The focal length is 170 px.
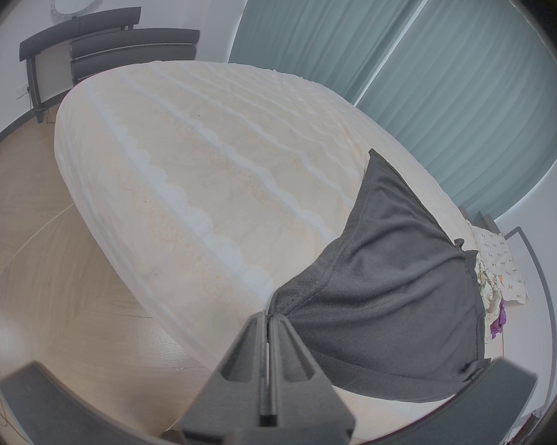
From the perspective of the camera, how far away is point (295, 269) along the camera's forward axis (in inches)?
4.70

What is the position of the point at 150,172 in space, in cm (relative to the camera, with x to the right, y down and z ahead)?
(-10.5, -4.2, 11.4)

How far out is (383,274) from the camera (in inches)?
5.32

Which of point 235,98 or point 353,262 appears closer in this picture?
point 353,262

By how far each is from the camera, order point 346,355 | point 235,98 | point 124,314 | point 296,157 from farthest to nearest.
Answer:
point 124,314
point 235,98
point 296,157
point 346,355

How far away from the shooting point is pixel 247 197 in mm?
137

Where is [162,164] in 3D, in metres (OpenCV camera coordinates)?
(-0.099, -0.051, 0.121)

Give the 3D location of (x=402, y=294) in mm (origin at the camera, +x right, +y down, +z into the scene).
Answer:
(124, 69, 136)

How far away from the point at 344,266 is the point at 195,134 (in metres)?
0.197

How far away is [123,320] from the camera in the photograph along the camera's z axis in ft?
0.997

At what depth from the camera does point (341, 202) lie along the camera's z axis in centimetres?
19.1

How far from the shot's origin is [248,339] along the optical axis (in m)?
0.062

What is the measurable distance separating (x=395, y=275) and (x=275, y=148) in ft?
0.635

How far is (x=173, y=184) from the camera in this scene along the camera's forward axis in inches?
4.57

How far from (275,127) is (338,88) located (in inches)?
61.77

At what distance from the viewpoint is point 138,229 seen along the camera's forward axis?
9.7 centimetres

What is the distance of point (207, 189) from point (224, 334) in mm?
107

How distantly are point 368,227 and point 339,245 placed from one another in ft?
0.159

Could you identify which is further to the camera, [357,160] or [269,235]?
[357,160]

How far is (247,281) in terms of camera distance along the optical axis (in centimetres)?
10.2

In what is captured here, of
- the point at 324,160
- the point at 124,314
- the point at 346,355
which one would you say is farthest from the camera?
the point at 124,314

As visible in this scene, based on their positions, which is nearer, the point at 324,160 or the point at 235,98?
the point at 324,160
